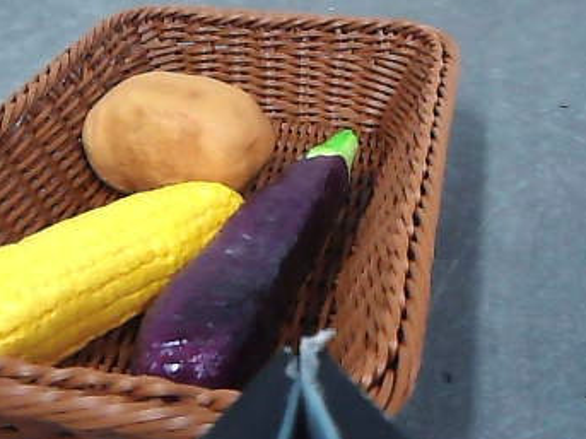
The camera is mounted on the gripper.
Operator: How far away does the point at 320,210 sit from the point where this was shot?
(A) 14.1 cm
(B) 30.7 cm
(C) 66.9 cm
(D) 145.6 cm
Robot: B
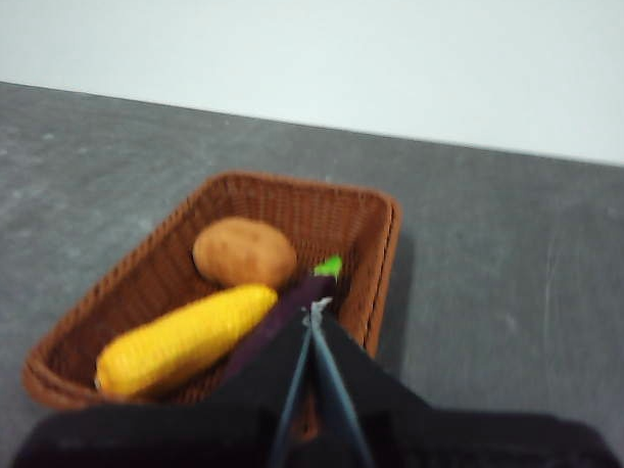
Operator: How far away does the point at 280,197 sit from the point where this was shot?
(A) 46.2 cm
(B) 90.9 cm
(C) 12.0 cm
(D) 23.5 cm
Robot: A
